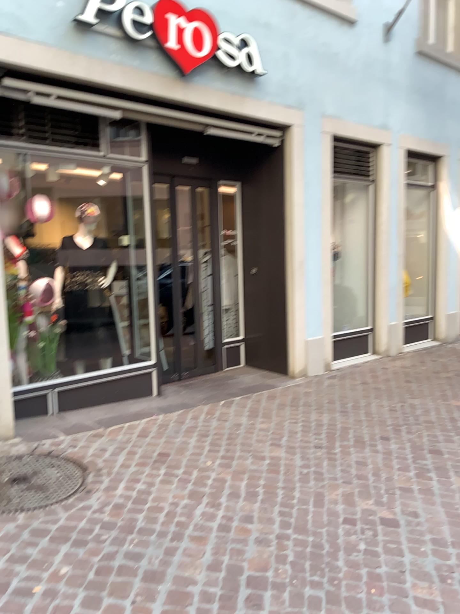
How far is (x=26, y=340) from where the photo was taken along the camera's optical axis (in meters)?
4.49

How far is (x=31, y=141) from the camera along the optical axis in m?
3.86

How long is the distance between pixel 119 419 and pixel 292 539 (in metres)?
1.89

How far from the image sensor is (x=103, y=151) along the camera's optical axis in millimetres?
4363

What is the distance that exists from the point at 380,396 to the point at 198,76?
10.9ft

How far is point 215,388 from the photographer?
196 inches

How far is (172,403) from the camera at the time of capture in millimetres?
4395

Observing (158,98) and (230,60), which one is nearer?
(158,98)

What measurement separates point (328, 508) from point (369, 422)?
1.50 meters

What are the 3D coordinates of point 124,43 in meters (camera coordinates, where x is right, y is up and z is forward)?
(-0.81, 2.00, 3.90)

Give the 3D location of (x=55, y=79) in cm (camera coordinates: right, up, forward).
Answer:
(-124, 159, 359)

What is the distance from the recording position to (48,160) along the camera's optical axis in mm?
4004

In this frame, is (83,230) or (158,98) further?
(83,230)

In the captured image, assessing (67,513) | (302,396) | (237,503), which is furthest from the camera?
(302,396)

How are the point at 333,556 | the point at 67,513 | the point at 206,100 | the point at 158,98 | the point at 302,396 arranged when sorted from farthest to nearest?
the point at 302,396 → the point at 206,100 → the point at 158,98 → the point at 67,513 → the point at 333,556

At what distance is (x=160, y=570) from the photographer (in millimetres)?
2148

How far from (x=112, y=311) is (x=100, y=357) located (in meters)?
0.44

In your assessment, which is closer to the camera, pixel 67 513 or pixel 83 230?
pixel 67 513

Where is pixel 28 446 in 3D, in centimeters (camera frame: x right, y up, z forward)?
(-132, -92, 334)

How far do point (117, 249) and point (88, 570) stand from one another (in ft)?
10.7

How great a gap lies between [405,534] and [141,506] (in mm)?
1340

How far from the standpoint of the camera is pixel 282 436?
3723 mm

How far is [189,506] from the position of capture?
2674 mm
